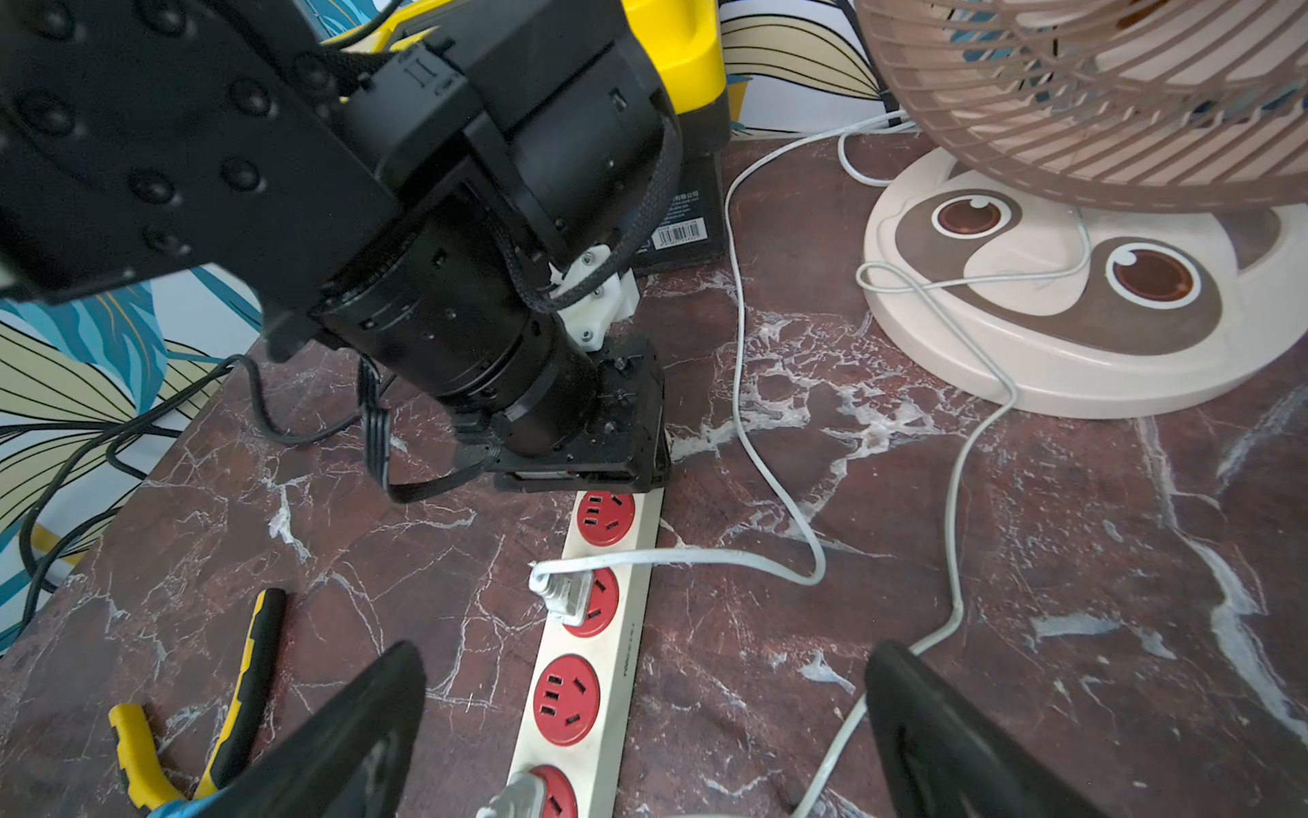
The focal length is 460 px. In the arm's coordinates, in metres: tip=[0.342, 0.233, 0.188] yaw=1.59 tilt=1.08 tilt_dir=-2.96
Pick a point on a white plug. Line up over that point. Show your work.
White plug: pixel (569, 591)
Where the gripper would land: (741, 706)
Error right in the image ≈ -0.079 m
Error up in the image ≈ 0.047 m
Image right, in the arm's axes = (cos(yaw), sin(yaw)) = (cos(1.59), sin(1.59)) = (-0.019, 1.000)
Image up, in the arm's axes = (-sin(yaw), cos(yaw)) = (-1.000, -0.019)
Move = error right × image right + error up × image up = -0.079 × (-0.019, 1.000) + 0.047 × (-1.000, -0.019) = (-0.045, -0.080) m
Target = tip + move = (0.342, 0.233) + (-0.045, -0.080) = (0.297, 0.153) m
Length of the move = √((-0.045)² + (-0.080)²) = 0.092 m
Lined up already (within 0.02 m)? 0.092 ≥ 0.02, so no
